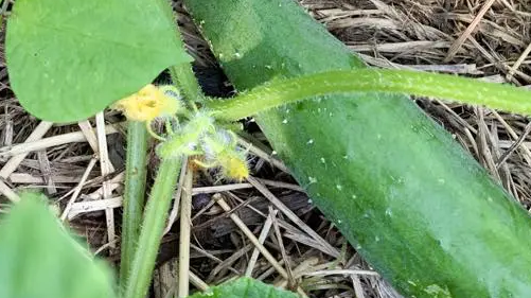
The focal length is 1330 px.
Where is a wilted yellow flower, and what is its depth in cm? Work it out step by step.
Pixel: (149, 104)
Edge pixels: (114, 109), (180, 100)
Size in the image = sqrt((180 - 114)^2 + (109 - 100)^2) = 67 px
True size: about 2.5 cm
Distance from the camera = focal length * true size / size in the image = 1330 * 2.5 / 67 = 49.6 cm
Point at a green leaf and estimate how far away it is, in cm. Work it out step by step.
Pixel: (84, 44)
Edge pixels: (7, 60), (173, 27)
Size in the image = sqrt((173 - 7)^2 + (60 - 27)^2) = 169 px
True size: about 5.6 cm
Distance from the camera = focal length * true size / size in the image = 1330 * 5.6 / 169 = 44.1 cm
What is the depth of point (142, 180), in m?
0.537
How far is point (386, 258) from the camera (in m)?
0.527
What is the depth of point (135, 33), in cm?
43.9
